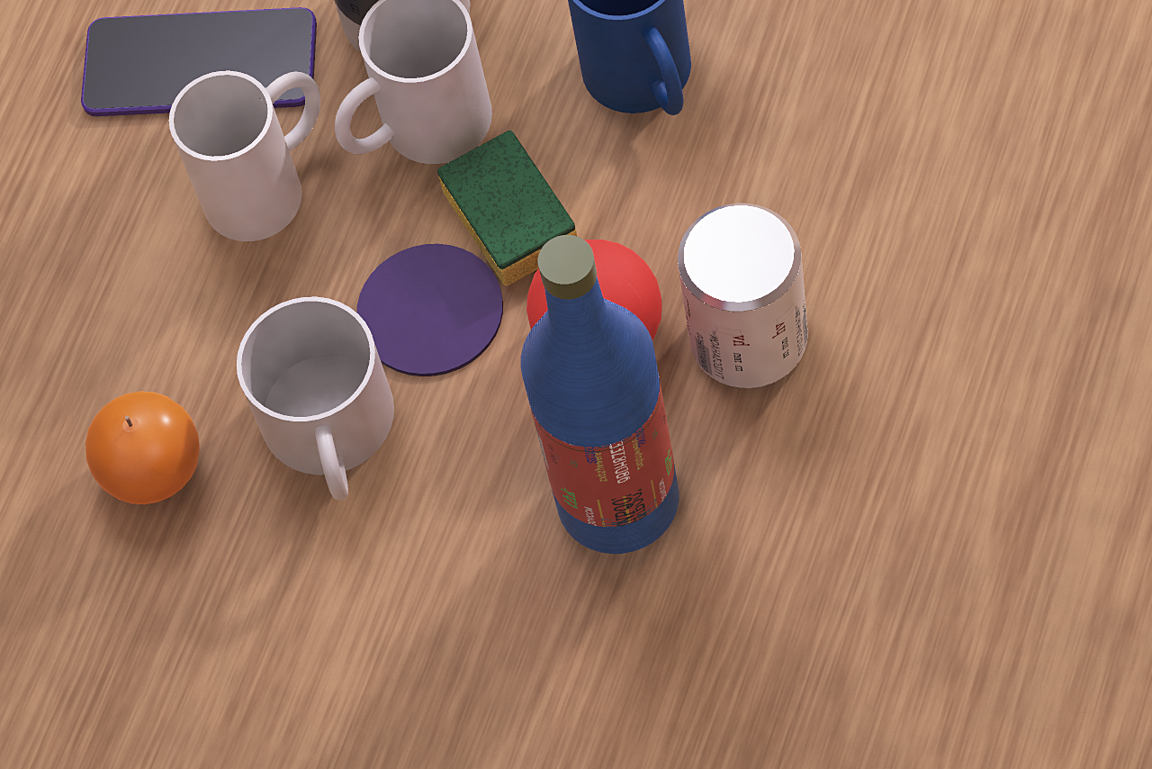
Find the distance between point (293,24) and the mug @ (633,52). 0.25 m
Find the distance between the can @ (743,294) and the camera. 1.88 m
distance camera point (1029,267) 2.00 m
